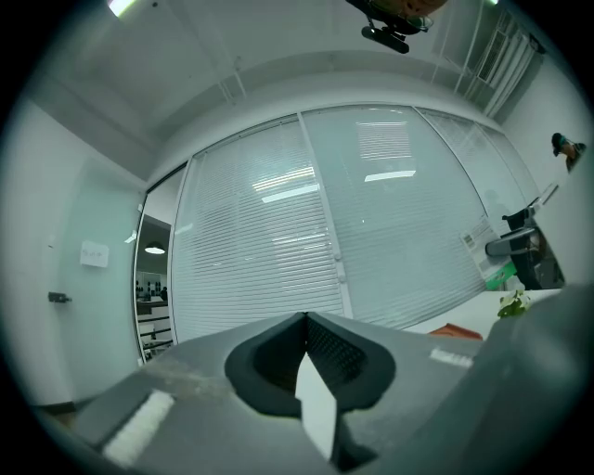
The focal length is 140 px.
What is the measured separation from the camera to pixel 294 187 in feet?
2.412

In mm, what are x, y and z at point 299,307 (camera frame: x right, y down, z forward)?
(5, 310, 589)

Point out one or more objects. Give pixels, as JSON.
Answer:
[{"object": "orange box", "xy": [455, 330]}]

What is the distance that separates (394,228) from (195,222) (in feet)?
3.868

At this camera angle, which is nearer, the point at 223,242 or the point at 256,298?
the point at 256,298

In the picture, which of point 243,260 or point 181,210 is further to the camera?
point 181,210

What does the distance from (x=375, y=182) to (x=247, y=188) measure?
0.729 m

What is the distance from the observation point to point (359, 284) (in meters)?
0.568

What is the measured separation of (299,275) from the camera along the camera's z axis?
625 mm

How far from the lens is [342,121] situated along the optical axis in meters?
0.789

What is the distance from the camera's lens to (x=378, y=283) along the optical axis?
1.817 ft

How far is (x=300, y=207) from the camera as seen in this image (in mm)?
702

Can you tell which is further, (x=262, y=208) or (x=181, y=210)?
(x=181, y=210)

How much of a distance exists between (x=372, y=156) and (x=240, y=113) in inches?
49.39

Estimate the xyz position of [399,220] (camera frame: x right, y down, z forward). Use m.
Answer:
(0.492, -0.088, 0.592)

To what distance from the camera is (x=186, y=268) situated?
29.58 inches

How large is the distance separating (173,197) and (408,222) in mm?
1830

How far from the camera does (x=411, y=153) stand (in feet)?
2.139
